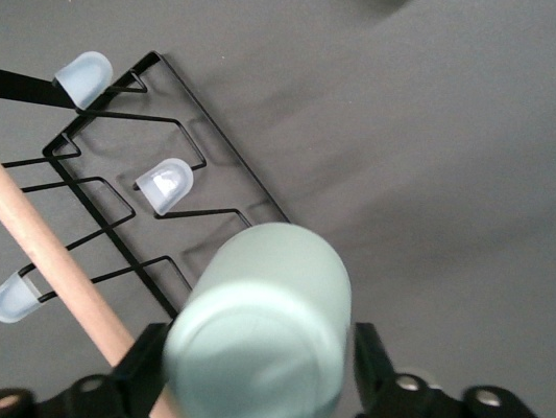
**Question:** how far is the spot at pixel <238, 287> from the spot at pixel <196, 339> in real life
[centimetres]
**Answer:** 2.2cm

**Question:** How far away does the spot at pixel <389, 35> sit from the point where this was shot? [centimetres]
**Answer:** 31.7cm

**Question:** In terms of distance to the camera, which is greater: the spot at pixel <4, 300> or the spot at pixel <196, 339>?
**Answer:** The spot at pixel <4, 300>

